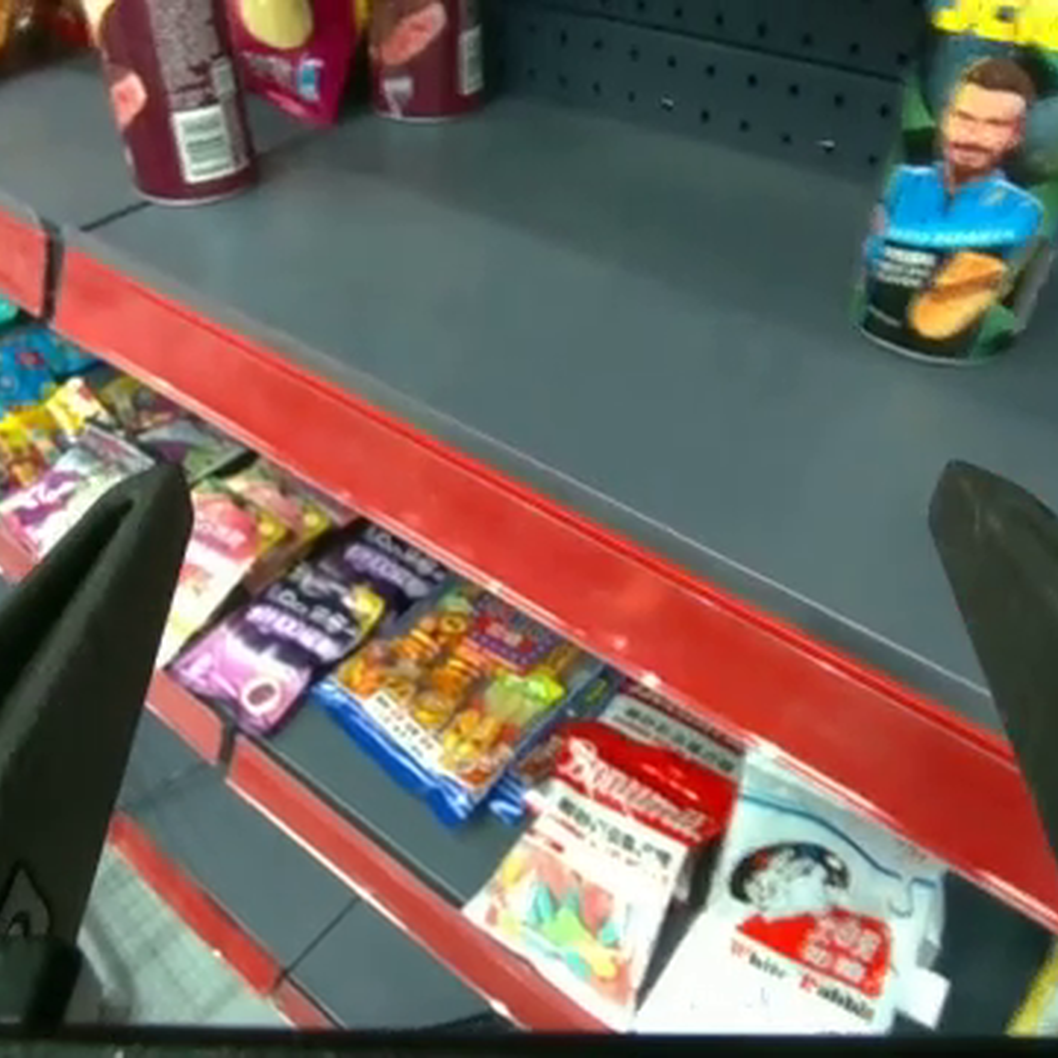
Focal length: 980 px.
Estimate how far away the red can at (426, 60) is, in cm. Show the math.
Physical size ≈ 6.1 cm
Endpoints: (371, 60), (480, 60)
Size in pixels = 480 - 371 = 109 px
Depth = focal length × physical size / size in pixels = 980 × 6.1 / 109 = 54.8 cm
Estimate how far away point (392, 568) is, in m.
0.856
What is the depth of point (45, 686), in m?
0.088
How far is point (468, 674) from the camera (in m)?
0.746
